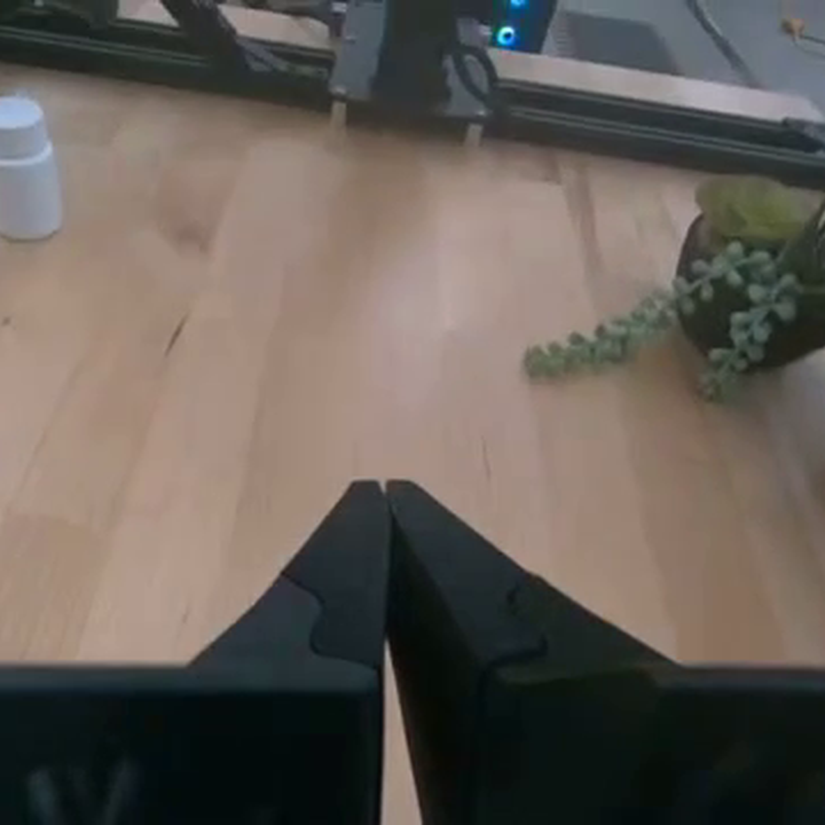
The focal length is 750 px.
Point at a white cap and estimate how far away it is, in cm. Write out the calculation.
Location: (12, 115)
Endpoints: (11, 97), (11, 159)
Size in the image = 159 - 97 = 62 px
Real size ≈ 3.5 cm
Distance from the camera = focal length × real size / size in the image = 750 × 3.5 / 62 = 42.3 cm
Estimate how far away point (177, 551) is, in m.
0.309
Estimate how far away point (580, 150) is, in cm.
59.2
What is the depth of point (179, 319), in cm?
40.5
